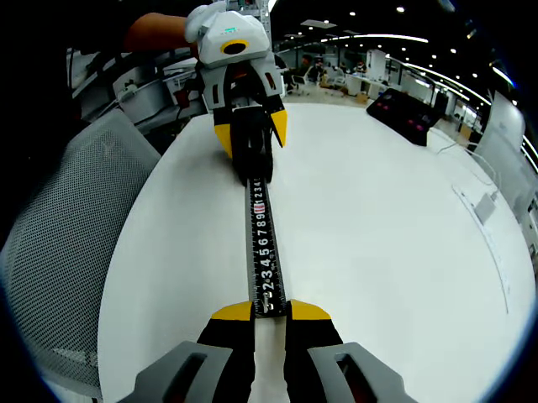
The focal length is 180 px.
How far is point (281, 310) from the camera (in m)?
0.112
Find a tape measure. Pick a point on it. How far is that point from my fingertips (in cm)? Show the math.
Where the fingertips would meet: at (276, 294), depth ≈ 12.5 cm
Tape measure: at (267, 295), depth ≈ 11.9 cm
Ahead = object depth − fingertip depth = 11.9 − 12.5 = -0.6 cm
Right of the fingertips ≈ -0.6 cm
Down from the fingertips ≈ -0.2 cm
Distance = √(ahead² + right² + down²) = √((-0.6)² + (-0.6)² + (-0.2)²) = 0.9 cm
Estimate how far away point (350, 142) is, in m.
0.283
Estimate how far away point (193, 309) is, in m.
0.122
